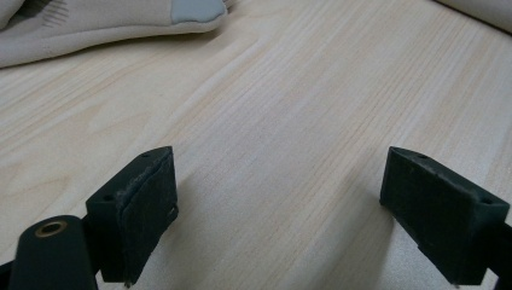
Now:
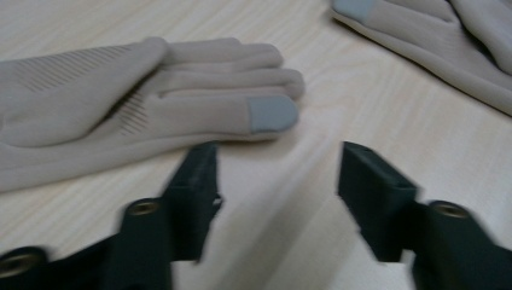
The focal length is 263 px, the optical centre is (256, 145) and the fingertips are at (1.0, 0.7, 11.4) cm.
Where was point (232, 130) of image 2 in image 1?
[152, 20]
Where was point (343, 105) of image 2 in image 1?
[279, 15]
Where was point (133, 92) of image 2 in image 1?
out of view
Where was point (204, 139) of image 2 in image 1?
[126, 33]
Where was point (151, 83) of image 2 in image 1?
out of view
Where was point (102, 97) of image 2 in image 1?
out of view
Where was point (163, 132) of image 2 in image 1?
[84, 25]
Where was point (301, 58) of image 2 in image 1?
out of view
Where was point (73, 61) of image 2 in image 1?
out of view
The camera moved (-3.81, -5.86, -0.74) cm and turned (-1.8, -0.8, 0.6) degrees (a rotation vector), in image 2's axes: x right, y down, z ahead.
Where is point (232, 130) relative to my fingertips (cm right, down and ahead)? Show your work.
Same point in image 1: (152, 20)
Lens distortion: small
Without the rotation = (152, 20) rotated by (1.8, 0.8, -0.6) degrees = (153, 12)
Shift in y = 12 - 130 = -118 px
Pixels from centre = 12 - 145 = -133 px
Depth = (focal length * move down - pixels from centre * move ahead) / shift = (263 * (-5.86) - (-133) * (-0.74)) / (-118) = (-1541.18 - 98.42) / (-118) = -1639.6 / (-118) = 13.9 cm
Right of the camera = (x - centre x) * depth / focal length = (232 - 256) * 13.9 / 263 = -1.3 cm
Down from the camera = (y - centre y) * depth / focal length = (130 - 145) * 13.9 / 263 = -0.8 cm
From the fingertips = (right, down, depth) - fingertips = (-1.3, -0.8, 13.9) - (1.0, 0.7, 11.4) = (-2.3, -1.5, 2.5) cm
Would closing now pinch that exact spot? no
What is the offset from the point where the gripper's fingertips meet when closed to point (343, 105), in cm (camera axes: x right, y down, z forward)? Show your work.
Same point in image 1: (279, 15)
Lens distortion: small
Without the rotation = (279, 15) rotated by (1.8, 0.8, -0.6) degrees = (282, 4)
Shift in y = 4 - 105 = -101 px
Pixels from centre = 4 - 145 = -141 px
Depth = (focal length * move down - pixels from centre * move ahead) / shift = (263 * (-5.86) - (-141) * (-0.74)) / (-101) = (-1541.18 - 104.34) / (-101) = -1645.52 / (-101) = 16.3 cm
Right of the camera = (x - centre x) * depth / focal length = (343 - 256) * 16.3 / 263 = 5.4 cm
Down from the camera = (y - centre y) * depth / focal length = (105 - 145) * 16.3 / 263 = -2.5 cm
From the fingertips = (right, down, depth) - fingertips = (5.4, -2.5, 16.3) - (1.0, 0.7, 11.4) = (4.4, -3.2, 4.9) cm
Would closing now pinch that exact spot? no
